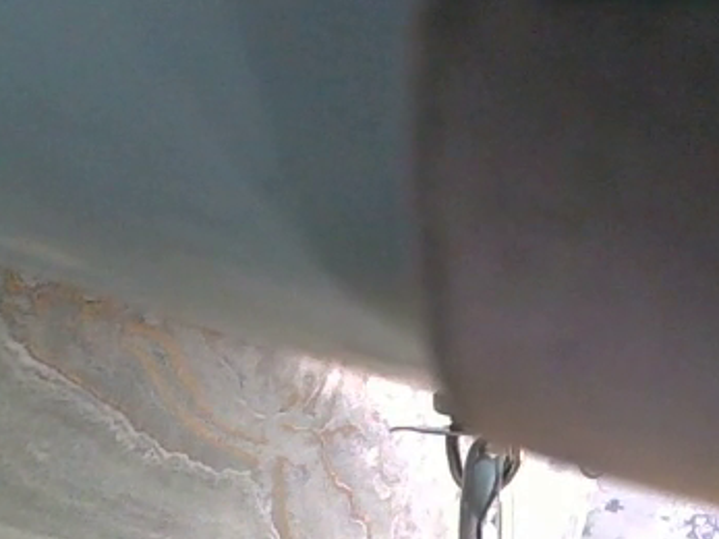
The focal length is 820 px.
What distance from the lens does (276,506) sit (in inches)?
6.14

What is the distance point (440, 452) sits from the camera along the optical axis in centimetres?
24.7

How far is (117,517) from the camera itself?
0.11 metres

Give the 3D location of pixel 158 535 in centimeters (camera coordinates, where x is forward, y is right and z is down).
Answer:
(12.3, -3.0, 4.0)

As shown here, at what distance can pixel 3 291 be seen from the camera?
9.0 centimetres

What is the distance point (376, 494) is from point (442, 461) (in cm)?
5.1

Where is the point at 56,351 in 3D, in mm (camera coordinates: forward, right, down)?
(99, -35, 10)

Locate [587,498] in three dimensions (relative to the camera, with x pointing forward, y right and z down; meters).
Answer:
(0.571, 0.167, 0.168)

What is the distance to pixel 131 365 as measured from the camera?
11.1cm

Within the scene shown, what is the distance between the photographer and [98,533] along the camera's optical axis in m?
0.11

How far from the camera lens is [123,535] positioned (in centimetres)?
11.6

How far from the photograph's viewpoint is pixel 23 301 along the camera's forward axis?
0.305 feet

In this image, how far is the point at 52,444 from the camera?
10.1 cm
